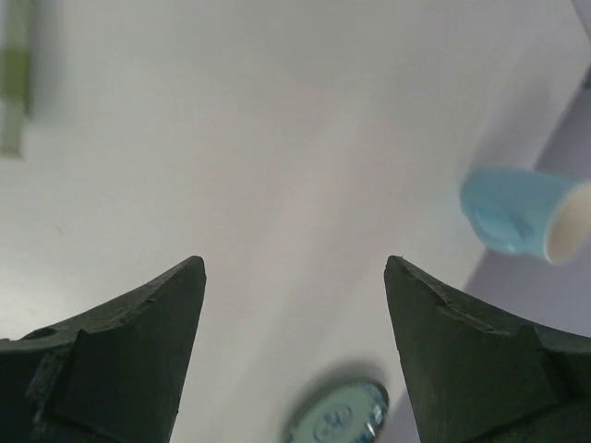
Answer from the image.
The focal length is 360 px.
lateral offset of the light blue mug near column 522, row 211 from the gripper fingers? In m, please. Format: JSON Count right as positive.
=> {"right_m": 0.212}
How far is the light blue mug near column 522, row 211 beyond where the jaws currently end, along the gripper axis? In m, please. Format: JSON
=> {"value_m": 0.135}
